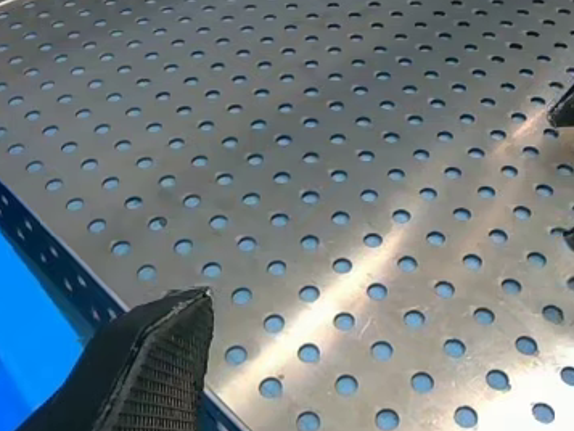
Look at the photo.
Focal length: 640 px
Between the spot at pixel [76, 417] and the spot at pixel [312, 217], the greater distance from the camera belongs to the spot at pixel [312, 217].
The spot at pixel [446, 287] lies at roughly 0.202 m from the camera.
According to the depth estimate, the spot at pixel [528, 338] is 0.186 m from the camera.
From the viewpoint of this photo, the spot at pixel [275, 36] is 0.315 m away.
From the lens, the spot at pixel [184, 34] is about 0.321 m away.
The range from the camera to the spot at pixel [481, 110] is 0.263 m.
